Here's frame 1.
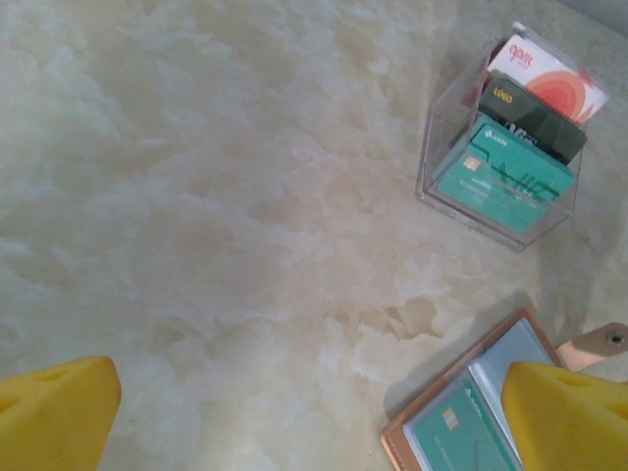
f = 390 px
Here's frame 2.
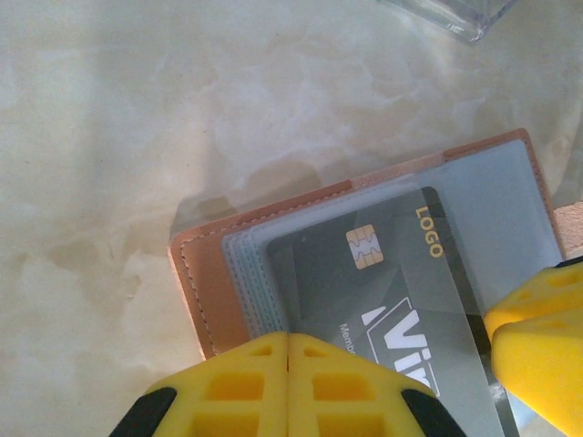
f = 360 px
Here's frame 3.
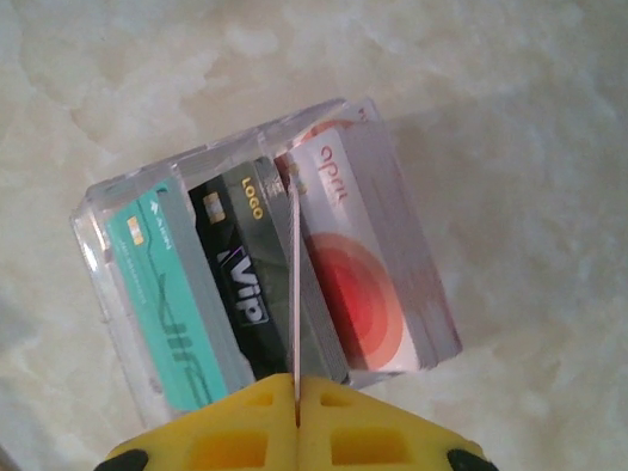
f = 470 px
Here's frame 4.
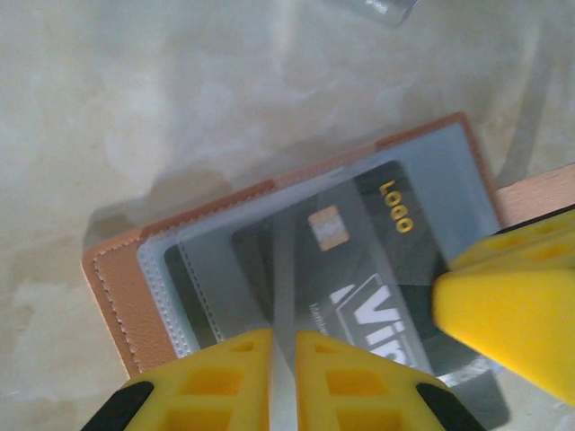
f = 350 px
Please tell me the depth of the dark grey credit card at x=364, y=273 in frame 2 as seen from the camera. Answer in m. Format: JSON {"result_m": 0.100}
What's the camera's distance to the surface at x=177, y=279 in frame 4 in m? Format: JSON {"result_m": 0.093}
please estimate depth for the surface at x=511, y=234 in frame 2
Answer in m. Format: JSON {"result_m": 0.129}
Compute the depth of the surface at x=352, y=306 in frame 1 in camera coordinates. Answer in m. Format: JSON {"result_m": 0.234}
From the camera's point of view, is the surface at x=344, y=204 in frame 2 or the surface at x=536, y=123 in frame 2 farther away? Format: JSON {"result": "surface at x=536, y=123 in frame 2"}
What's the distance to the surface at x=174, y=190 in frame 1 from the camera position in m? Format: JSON {"result_m": 0.214}
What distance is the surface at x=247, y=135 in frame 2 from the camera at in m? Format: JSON {"result_m": 0.106}
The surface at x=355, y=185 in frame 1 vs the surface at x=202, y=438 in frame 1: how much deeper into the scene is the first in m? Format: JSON {"result_m": 0.085}
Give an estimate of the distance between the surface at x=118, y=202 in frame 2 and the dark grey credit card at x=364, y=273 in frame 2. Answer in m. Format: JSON {"result_m": 0.068}
